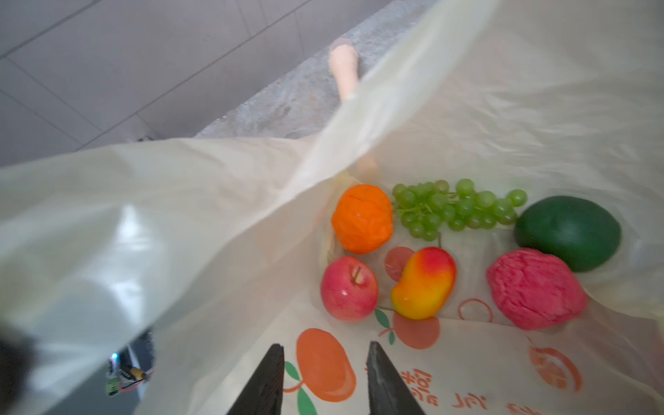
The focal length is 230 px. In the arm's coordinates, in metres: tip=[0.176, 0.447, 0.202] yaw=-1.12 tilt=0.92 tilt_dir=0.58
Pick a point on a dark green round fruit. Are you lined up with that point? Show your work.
Dark green round fruit: pixel (565, 227)
Going straight down, the gripper lands at: (349, 342)
Error right in the picture ≈ 0.205 m
Error up in the picture ≈ 0.092 m
Picture right, in the arm's axes = (cos(yaw), sin(yaw)) = (cos(-1.12), sin(-1.12)) = (0.436, -0.900)
Picture up, in the arm's axes = (-sin(yaw), cos(yaw)) = (0.900, 0.436)
Move = error right · picture right + error up · picture up = 0.205 · (0.436, -0.900) + 0.092 · (0.900, 0.436) = (0.172, -0.144) m
New position = tip + move = (0.176, 0.447) + (0.172, -0.144) = (0.348, 0.303) m
Length of the move = √(0.172² + (-0.144)²) = 0.224 m
Lined up (within 0.02 m)? 0.224 ≥ 0.02, so no
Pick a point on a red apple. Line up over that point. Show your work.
Red apple: pixel (349, 287)
Going straight down, the gripper lands at: (349, 342)
Error right in the picture ≈ 0.004 m
Error up in the picture ≈ 0.045 m
Picture right, in the arm's axes = (cos(yaw), sin(yaw)) = (cos(-1.12), sin(-1.12)) = (0.436, -0.900)
Picture up, in the arm's axes = (-sin(yaw), cos(yaw)) = (0.900, 0.436)
Move = error right · picture right + error up · picture up = 0.004 · (0.436, -0.900) + 0.045 · (0.900, 0.436) = (0.042, 0.016) m
New position = tip + move = (0.176, 0.447) + (0.042, 0.016) = (0.218, 0.463) m
Length of the move = √(0.042² + 0.016²) = 0.045 m
Lined up to begin with (within 0.02 m)? 0.045 ≥ 0.02, so no
